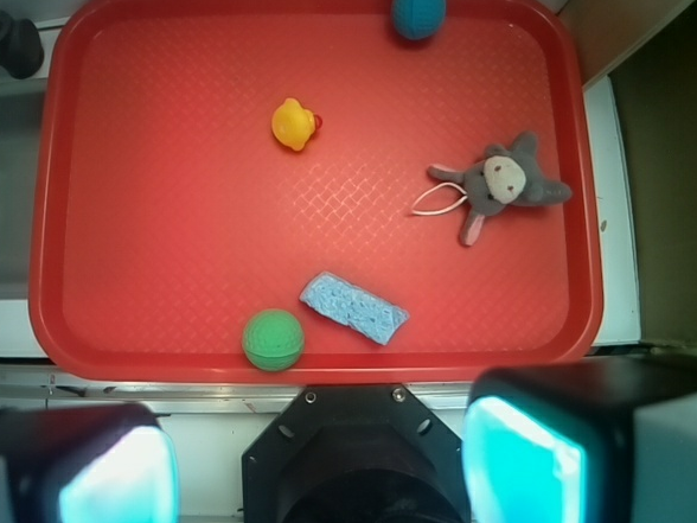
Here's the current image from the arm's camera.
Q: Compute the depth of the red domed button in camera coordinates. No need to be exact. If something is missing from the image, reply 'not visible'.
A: not visible
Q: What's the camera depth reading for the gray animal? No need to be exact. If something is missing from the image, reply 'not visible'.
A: 11 in
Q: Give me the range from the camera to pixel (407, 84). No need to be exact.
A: 12 in
